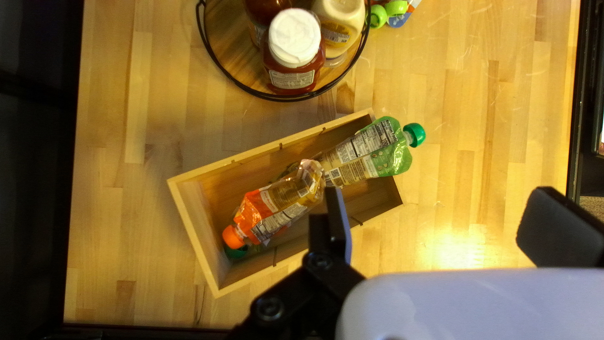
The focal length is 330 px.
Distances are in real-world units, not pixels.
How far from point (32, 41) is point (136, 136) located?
0.33 meters

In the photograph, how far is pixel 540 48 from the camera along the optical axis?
1.721 ft

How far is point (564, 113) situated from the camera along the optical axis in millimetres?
528

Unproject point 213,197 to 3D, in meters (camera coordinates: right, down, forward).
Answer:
(-0.128, 0.032, 0.488)

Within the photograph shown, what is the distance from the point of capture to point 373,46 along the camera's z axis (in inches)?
20.05

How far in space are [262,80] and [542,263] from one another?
41.8cm

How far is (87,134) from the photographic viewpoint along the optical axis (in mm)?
487

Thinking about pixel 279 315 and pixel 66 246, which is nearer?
pixel 279 315

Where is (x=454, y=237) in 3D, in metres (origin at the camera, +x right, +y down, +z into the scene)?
(0.243, 0.097, 0.521)

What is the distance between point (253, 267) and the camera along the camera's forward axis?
0.42 metres

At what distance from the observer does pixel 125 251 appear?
493 millimetres

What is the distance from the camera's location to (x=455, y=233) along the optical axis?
521 mm

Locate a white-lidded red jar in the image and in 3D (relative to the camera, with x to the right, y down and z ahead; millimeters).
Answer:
(293, 66), at (-8, -114, 344)

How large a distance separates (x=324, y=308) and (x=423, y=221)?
0.46m

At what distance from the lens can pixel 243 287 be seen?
0.50 meters

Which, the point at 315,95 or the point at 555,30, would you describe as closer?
the point at 315,95

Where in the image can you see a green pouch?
[377,154]

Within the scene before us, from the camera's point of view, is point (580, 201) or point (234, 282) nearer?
point (234, 282)

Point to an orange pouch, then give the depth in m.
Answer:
(258, 212), 0.437 m

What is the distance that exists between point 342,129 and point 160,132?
0.27 m
